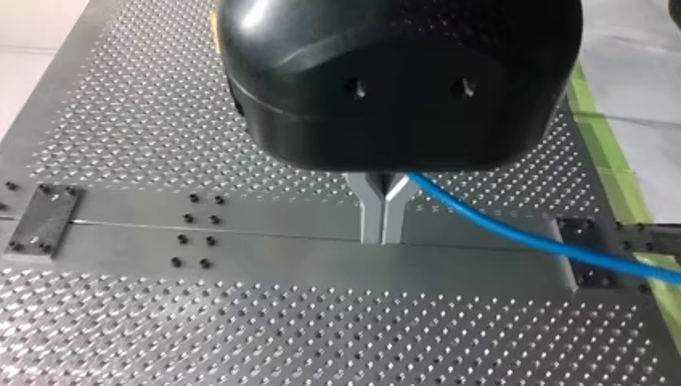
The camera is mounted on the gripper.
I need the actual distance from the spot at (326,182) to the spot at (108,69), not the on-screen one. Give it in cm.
~38.1 cm
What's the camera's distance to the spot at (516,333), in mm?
About 516 mm.
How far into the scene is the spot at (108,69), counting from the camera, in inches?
28.5 in, roughly.
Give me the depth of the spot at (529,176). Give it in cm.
The camera is 66.0 cm from the spot at (529,176).
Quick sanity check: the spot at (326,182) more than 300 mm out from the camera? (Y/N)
Y
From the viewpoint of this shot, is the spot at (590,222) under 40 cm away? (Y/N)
N
